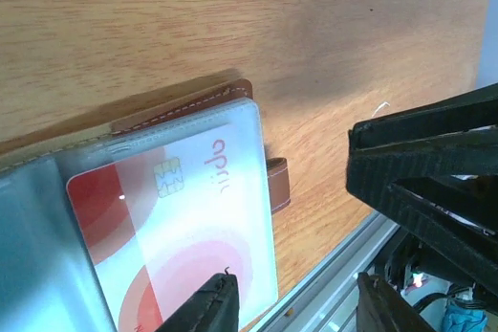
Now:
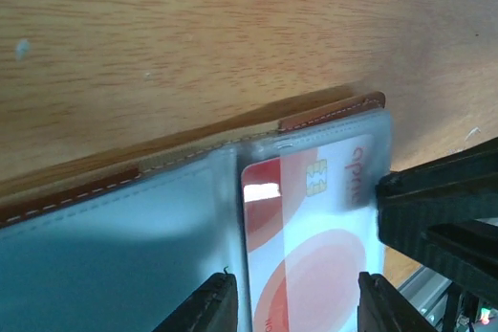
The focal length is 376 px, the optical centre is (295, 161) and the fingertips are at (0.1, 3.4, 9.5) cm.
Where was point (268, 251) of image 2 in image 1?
[122, 259]
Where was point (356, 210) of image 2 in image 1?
[227, 204]
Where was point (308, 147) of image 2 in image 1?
[151, 147]
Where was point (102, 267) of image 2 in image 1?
out of view
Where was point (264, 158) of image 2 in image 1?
[94, 165]
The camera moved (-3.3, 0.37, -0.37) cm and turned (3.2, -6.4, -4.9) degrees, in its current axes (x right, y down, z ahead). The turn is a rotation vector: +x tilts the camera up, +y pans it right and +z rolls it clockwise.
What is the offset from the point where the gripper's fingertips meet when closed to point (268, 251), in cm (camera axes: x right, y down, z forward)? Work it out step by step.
Match in image 1: (122, 259)
Lens distortion: small
Corrected for the turn = (122, 259) rotated by (-3.2, 6.4, 4.9) degrees = (160, 264)
Parallax in x = 160 - 268 = -108 px
Pixels from centre = 160 - 295 = -135 px
Depth = (focal length * move right - pixels from centre * move ahead) / parallax = (376 * (-3.3) - (-135) * (-0.37)) / (-108) = (-1240.8 - 49.95) / (-108) = -1290.75 / (-108) = 12.0 cm
Right of the camera = (x - centre x) * depth / focal length = (268 - 295) * 12.0 / 376 = -0.9 cm
Down from the camera = (y - centre y) * depth / focal length = (251 - 161) * 12.0 / 376 = 2.9 cm
Offset = (right, down, depth) - fingertips = (-0.9, 2.9, 12.0) - (0.1, 3.4, 9.5) = (-1.0, -0.5, 2.5) cm
If I closed now, would that point be between the fingertips? no
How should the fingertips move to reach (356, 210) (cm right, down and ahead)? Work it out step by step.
Match in image 1: (227, 204)
Lens distortion: small
Corrected for the turn = (227, 204) rotated by (-3.2, 6.4, 4.9) degrees = (265, 220)
Parallax in x = 265 - 356 = -91 px
Pixels from centre = 265 - 295 = -30 px
Depth = (focal length * move right - pixels from centre * move ahead) / parallax = (376 * (-3.3) - (-30) * (-0.37)) / (-91) = (-1240.8 - 11.1) / (-91) = -1251.9 / (-91) = 13.8 cm
Right of the camera = (x - centre x) * depth / focal length = (356 - 295) * 13.8 / 376 = 2.2 cm
Down from the camera = (y - centre y) * depth / focal length = (210 - 161) * 13.8 / 376 = 1.8 cm
Offset = (right, down, depth) - fingertips = (2.2, 1.8, 13.8) - (0.1, 3.4, 9.5) = (2.1, -1.6, 4.3) cm
If I closed now, would that point be between the fingertips? no
